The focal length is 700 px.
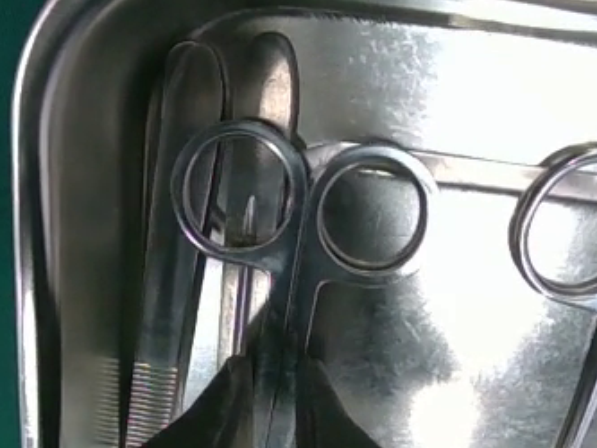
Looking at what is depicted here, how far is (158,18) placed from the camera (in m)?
0.118

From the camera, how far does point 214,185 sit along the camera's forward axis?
0.443ft

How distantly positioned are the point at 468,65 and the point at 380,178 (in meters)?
0.026

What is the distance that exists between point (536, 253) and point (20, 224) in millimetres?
94

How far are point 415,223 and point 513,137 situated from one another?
2.4 cm

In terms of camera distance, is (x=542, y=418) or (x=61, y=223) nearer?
(x=61, y=223)

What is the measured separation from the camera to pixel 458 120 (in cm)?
13.1

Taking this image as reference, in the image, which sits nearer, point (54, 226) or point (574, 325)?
point (54, 226)

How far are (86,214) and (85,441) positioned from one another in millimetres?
46

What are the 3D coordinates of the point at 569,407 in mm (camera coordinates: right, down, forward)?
(57, 39, 144)

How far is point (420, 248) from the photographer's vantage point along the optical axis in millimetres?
137

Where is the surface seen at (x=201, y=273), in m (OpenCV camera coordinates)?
(-0.019, 0.010, 0.139)

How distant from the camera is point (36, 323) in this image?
0.113 m

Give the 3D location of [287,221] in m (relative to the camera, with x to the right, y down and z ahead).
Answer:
(-0.002, 0.000, 0.134)

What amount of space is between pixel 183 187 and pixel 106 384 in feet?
0.140

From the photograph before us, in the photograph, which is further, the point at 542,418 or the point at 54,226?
the point at 542,418

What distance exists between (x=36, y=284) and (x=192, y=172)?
1.44 inches

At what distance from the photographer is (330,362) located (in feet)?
0.475

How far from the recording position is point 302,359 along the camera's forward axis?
0.142 m

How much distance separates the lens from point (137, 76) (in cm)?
12.5

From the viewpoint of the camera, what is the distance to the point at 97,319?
131 mm
